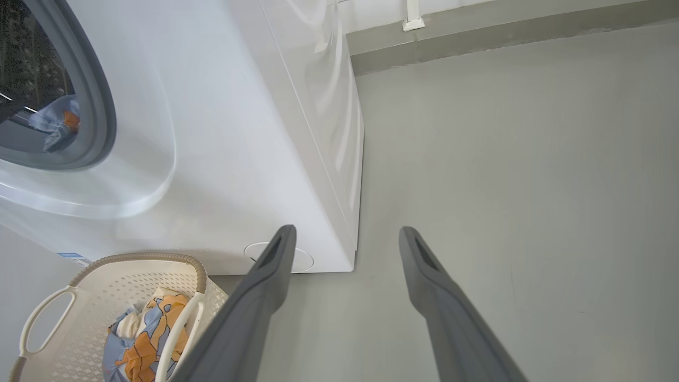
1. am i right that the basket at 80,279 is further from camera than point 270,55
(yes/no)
yes
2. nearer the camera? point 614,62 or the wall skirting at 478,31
point 614,62
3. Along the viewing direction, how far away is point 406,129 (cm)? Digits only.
62.8
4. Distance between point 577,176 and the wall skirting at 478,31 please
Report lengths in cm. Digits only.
53.2
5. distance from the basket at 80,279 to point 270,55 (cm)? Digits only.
48.9
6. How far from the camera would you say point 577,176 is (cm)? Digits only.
42.7
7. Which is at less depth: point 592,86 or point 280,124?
point 280,124
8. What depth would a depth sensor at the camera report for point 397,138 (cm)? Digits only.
61.7
